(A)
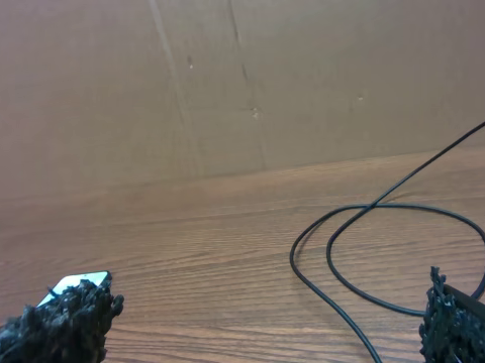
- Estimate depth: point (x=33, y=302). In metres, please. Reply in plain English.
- Along the camera's viewing axis, point (x=33, y=302) is 0.455 m out.
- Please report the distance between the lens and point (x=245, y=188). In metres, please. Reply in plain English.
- The depth at point (x=245, y=188) is 0.607 m.
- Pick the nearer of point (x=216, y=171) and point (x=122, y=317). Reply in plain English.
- Of the two, point (x=216, y=171) and point (x=122, y=317), the one nearest the camera is point (x=122, y=317).
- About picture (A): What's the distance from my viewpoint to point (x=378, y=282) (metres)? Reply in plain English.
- Looking through the camera, point (x=378, y=282) is about 0.328 m away.
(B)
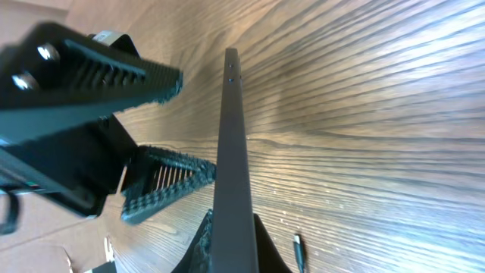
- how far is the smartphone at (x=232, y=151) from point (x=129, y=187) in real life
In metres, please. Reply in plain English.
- A string stretched from point (x=129, y=187) to the smartphone at (x=232, y=151) would measure 0.147 m.
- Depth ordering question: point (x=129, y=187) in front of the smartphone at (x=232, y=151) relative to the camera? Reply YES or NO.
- NO
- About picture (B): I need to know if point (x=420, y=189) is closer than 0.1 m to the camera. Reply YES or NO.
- NO
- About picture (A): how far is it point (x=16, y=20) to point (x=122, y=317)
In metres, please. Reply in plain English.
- The Euclidean distance from point (x=16, y=20) to point (x=122, y=317) measures 0.626 m.
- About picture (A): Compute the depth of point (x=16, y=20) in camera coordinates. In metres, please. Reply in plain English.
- The range from the camera to point (x=16, y=20) is 0.671 m.
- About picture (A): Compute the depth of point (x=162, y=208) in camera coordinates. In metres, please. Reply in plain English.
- The camera is separated from point (x=162, y=208) by 0.618 m.
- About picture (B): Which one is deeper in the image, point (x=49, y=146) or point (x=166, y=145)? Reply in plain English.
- Of point (x=166, y=145) and point (x=49, y=146), the more remote from the camera is point (x=166, y=145).
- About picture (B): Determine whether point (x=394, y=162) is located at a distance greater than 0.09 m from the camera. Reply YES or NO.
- YES
